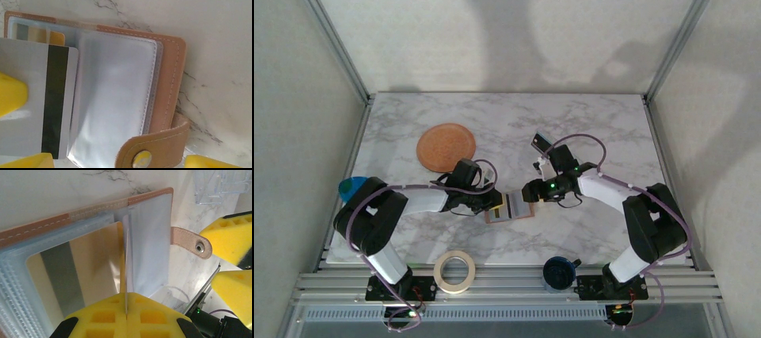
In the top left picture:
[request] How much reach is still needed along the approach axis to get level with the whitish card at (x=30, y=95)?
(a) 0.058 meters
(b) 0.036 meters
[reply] a
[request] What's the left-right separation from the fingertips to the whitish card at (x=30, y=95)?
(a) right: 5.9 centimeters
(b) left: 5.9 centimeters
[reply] b
